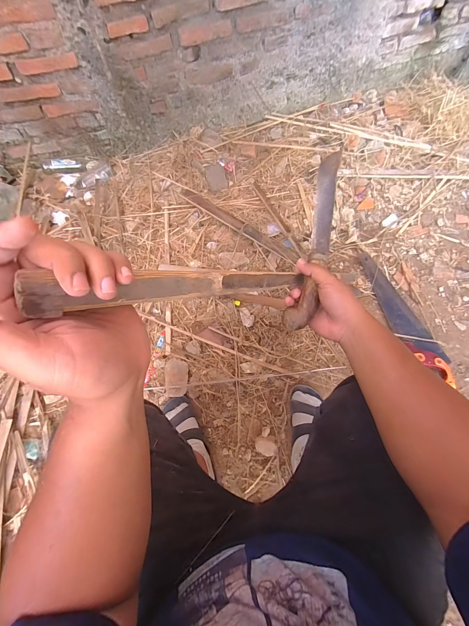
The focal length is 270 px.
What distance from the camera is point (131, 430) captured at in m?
0.220

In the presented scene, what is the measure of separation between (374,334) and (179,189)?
3.547 feet

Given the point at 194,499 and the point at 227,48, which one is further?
the point at 227,48

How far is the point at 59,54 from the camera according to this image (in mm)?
1017

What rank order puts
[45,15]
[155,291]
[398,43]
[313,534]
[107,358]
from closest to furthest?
[107,358]
[155,291]
[313,534]
[45,15]
[398,43]

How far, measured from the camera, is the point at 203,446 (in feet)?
2.343

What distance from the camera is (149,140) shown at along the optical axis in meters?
1.329

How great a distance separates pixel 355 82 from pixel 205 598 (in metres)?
2.162

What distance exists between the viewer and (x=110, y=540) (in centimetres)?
23.6

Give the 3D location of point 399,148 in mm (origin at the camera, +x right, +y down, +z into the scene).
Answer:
(807, -810, 1310)

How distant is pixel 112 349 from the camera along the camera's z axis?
0.179 metres

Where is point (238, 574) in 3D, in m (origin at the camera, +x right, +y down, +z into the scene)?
(0.004, 0.277, 0.293)

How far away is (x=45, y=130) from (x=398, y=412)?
1.665 metres

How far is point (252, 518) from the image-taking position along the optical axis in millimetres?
405

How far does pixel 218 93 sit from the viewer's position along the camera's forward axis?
1.300 m

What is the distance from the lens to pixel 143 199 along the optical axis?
1182 millimetres

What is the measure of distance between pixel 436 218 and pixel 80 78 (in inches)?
62.91

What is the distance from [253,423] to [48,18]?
1535mm

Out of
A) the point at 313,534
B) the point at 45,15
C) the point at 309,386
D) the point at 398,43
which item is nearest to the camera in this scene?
the point at 313,534

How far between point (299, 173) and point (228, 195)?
340 millimetres

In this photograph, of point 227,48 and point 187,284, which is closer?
point 187,284

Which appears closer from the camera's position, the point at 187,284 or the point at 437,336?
the point at 187,284

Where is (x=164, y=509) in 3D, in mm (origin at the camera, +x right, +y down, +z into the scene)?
(-94, 264, 372)
